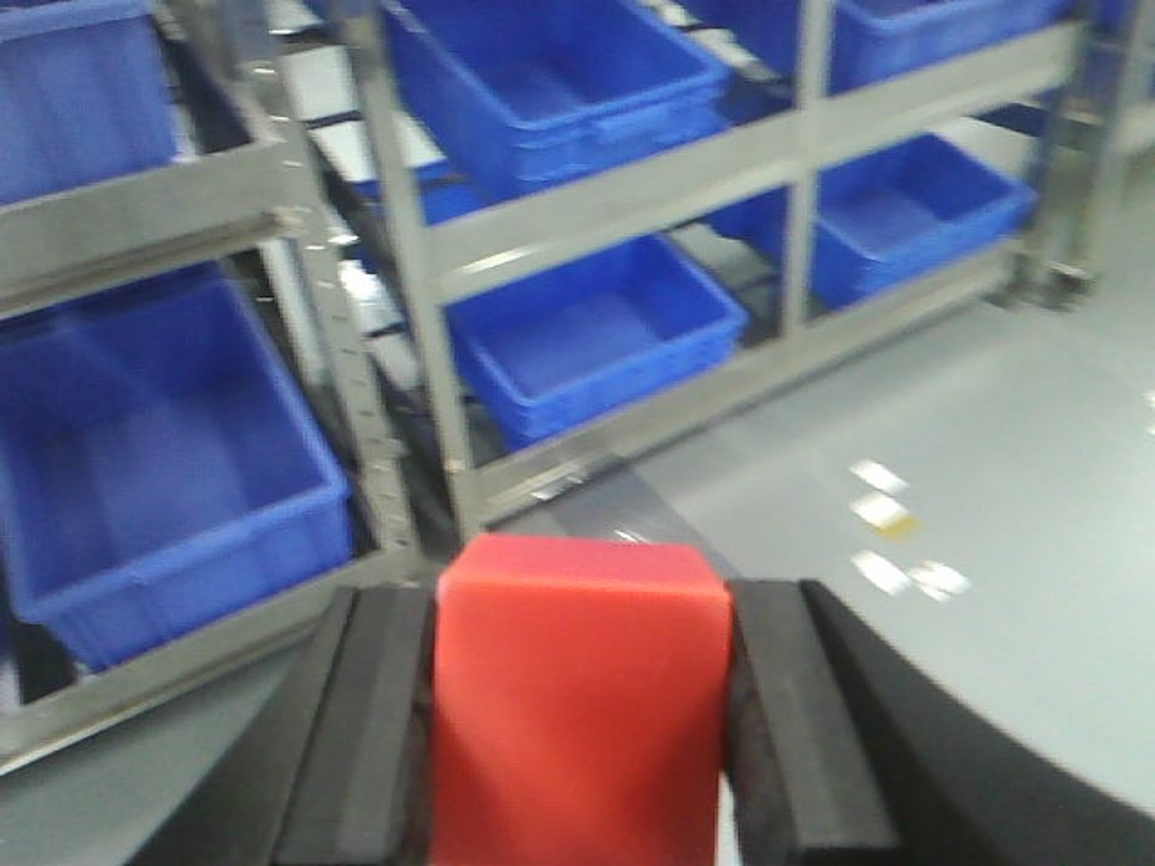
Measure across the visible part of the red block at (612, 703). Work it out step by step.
Real span ~ 3.3 cm
Endpoints: (436, 699), (723, 706)
Span in the image = sqrt((723 - 436)**2 + (706 - 699)**2) = 287 px
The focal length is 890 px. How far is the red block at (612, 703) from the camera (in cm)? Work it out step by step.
Distance = focal length * real span / span in the image = 890 * 3.3 / 287 = 10.2 cm
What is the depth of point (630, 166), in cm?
116.9
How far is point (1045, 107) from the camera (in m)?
1.560
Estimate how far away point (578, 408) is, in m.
1.366
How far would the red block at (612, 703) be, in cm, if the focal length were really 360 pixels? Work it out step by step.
Distance = focal length * real span / span in the image = 360 * 3.3 / 287 = 4.1 cm
